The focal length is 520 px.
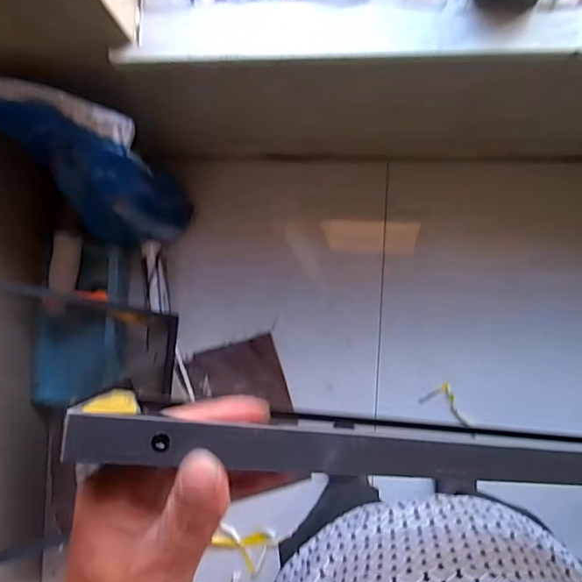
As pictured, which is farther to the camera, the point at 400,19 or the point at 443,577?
the point at 400,19

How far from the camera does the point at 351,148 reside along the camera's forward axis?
1.441 meters

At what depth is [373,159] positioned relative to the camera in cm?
144.2

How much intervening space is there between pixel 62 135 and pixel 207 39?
412mm

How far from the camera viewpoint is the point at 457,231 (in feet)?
4.568

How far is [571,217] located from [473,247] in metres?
0.241

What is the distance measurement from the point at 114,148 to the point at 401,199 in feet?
2.365

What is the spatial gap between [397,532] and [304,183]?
46.57 inches

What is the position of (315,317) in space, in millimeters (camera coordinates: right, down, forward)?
(69, 77, 1398)

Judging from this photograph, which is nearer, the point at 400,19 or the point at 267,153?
the point at 400,19

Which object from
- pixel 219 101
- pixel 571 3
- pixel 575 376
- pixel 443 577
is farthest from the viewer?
pixel 219 101

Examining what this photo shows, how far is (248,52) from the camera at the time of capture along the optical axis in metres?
0.999

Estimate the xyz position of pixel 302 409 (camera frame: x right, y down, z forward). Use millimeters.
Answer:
(33, 327, 1377)

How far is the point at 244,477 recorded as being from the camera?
1333 mm

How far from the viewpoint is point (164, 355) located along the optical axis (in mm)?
1432

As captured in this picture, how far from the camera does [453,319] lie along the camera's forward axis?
1.403 meters

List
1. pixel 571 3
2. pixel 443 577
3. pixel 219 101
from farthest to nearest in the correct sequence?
pixel 219 101 > pixel 571 3 > pixel 443 577

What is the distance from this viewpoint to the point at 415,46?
0.950 meters

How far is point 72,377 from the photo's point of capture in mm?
1392

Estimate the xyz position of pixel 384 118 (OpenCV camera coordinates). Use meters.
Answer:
(0.241, -0.430, 1.379)

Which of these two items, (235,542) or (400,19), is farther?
(235,542)

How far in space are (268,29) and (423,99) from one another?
0.486 m

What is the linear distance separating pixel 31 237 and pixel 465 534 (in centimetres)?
129.7
